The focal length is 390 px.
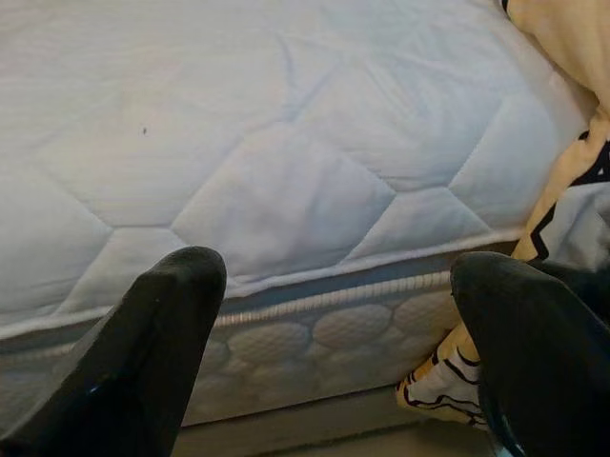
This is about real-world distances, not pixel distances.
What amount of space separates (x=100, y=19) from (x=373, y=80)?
0.968 ft

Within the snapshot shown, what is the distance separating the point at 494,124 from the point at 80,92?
32.1 centimetres

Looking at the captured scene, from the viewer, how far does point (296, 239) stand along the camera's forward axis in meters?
0.265

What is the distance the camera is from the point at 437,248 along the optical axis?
11.04 inches

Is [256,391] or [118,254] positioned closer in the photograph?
[118,254]

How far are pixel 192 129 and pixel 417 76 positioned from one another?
0.177 m

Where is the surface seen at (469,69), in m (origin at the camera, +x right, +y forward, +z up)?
(0.124, 0.301, 0.127)

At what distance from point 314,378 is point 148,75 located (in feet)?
1.043

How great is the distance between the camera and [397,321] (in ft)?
1.076

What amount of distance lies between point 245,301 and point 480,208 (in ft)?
0.588

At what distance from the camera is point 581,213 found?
245mm

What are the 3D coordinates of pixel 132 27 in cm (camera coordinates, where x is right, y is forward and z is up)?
(-17.5, 37.7, 20.2)

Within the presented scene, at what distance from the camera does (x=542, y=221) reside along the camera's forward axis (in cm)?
26.0

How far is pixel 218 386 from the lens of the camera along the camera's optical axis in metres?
0.360

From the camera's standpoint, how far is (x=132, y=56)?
1.118 feet

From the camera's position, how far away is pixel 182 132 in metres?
0.280

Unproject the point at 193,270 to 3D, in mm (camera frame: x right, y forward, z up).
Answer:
(-26, 86, -9)

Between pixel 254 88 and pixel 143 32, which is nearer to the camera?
pixel 254 88

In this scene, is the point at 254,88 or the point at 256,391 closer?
the point at 254,88

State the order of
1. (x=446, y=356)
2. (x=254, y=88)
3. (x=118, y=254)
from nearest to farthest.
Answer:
(x=118, y=254), (x=254, y=88), (x=446, y=356)

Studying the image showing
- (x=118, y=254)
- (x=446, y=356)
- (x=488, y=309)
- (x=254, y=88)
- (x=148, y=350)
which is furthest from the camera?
(x=446, y=356)

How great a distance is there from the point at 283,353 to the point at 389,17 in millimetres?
317

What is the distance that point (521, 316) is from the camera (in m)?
0.072
